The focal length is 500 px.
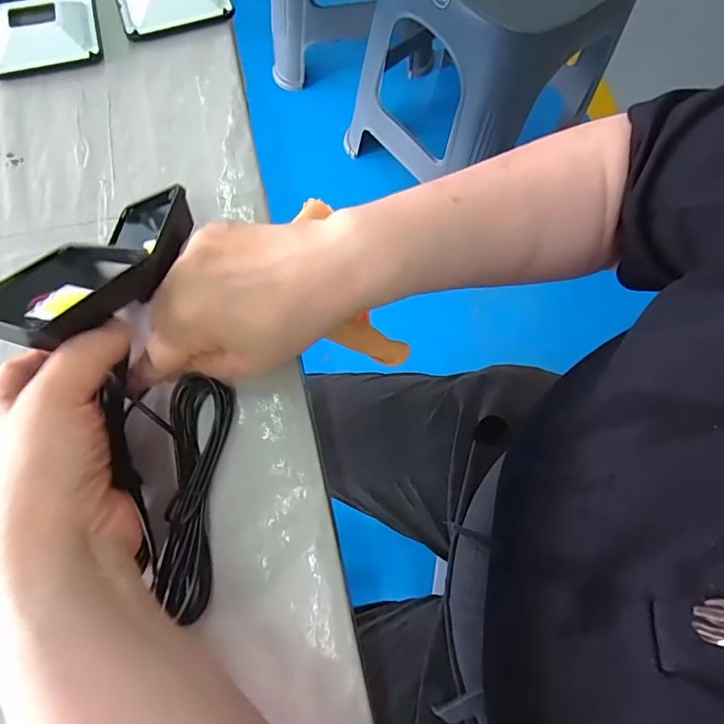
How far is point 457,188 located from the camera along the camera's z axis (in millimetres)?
263

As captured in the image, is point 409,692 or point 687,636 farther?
point 409,692

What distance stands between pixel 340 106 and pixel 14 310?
3.793ft

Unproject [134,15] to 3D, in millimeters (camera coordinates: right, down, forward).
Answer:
(-161, -244, 342)

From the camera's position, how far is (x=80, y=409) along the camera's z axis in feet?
0.608

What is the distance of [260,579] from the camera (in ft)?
0.898

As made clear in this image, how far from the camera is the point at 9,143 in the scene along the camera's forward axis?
320 millimetres

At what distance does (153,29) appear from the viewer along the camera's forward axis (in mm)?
342

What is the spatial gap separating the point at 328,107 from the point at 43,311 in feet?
3.828

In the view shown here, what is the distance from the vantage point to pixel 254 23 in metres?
1.257

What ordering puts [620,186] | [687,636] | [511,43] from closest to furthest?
[687,636], [620,186], [511,43]

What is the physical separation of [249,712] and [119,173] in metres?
0.312

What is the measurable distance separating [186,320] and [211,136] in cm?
17.6

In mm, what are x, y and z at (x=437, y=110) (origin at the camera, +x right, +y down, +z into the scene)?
(200, -676, 1350)

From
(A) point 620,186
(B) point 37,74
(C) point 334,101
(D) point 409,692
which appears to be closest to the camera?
(A) point 620,186

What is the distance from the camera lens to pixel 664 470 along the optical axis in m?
0.195

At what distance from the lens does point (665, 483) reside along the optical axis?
194mm

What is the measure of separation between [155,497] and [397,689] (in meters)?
0.261

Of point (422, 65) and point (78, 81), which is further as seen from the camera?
point (422, 65)

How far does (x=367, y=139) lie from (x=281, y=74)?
0.283 m

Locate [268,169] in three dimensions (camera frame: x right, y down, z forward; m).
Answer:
(-0.240, -0.489, 1.257)

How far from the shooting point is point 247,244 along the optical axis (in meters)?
0.239
